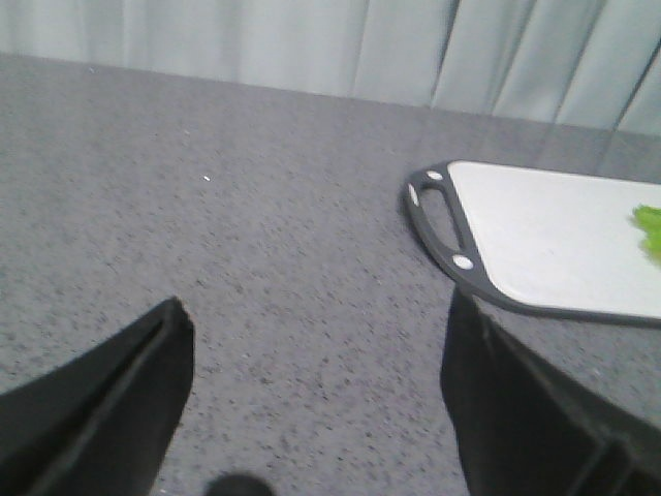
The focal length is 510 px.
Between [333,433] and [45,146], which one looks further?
[45,146]

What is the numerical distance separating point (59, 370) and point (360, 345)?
0.263 metres

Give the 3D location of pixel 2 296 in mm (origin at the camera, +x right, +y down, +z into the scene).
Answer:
(-207, 45, 322)

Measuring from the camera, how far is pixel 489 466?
0.093m

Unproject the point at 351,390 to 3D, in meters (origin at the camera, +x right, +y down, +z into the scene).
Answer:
(0.012, 0.097, 0.298)

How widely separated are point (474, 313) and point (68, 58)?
0.724 metres

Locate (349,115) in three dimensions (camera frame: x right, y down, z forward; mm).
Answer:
(24, -143, 660)

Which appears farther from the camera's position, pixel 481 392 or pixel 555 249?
pixel 555 249

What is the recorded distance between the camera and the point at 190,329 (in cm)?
11.1

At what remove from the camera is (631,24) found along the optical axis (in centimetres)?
66.4

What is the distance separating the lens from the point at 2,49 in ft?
2.184

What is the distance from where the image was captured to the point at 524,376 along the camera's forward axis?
0.086 meters

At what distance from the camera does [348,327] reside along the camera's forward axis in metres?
0.340

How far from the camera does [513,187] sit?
53.2cm

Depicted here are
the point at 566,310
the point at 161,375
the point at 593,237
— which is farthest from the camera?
the point at 593,237

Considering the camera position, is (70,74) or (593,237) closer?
(593,237)

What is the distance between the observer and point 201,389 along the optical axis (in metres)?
0.285

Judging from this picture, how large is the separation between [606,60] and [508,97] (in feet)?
0.434

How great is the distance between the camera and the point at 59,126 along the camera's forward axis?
52.3cm

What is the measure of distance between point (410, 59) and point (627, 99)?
32.1 centimetres

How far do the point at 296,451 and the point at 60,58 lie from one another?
0.633 m

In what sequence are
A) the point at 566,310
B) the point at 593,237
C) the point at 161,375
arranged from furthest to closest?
the point at 593,237 → the point at 566,310 → the point at 161,375

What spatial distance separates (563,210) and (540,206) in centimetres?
2.2
